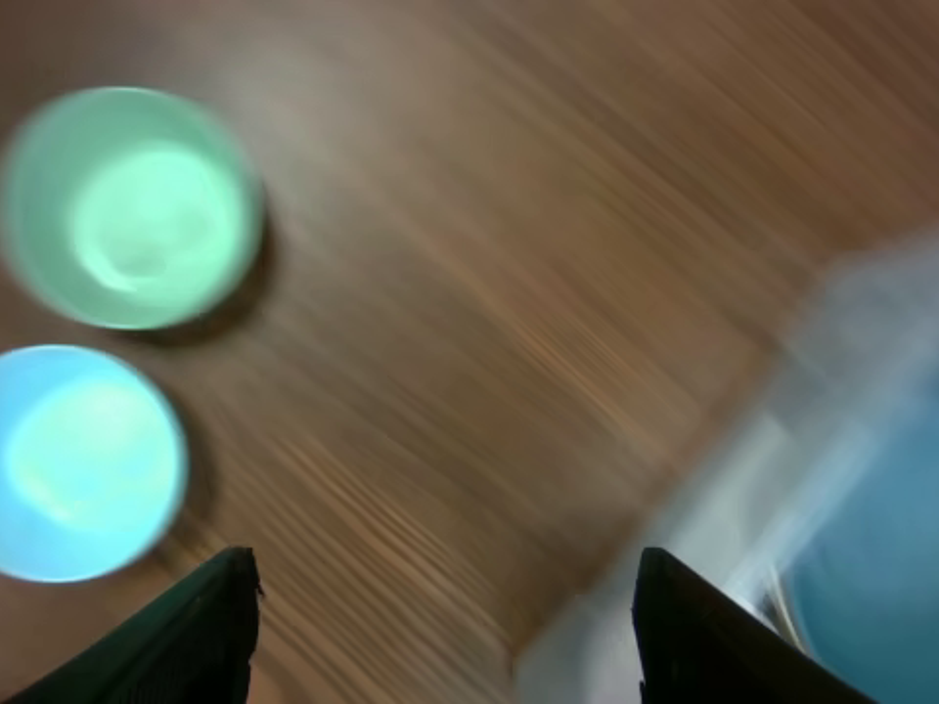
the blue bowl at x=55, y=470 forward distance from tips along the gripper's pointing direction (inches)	8.6
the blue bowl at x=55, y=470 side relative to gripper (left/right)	left
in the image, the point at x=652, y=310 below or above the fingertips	above
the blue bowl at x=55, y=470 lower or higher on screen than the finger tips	higher
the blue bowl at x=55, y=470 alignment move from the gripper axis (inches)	left: 8.7; down: 5.6
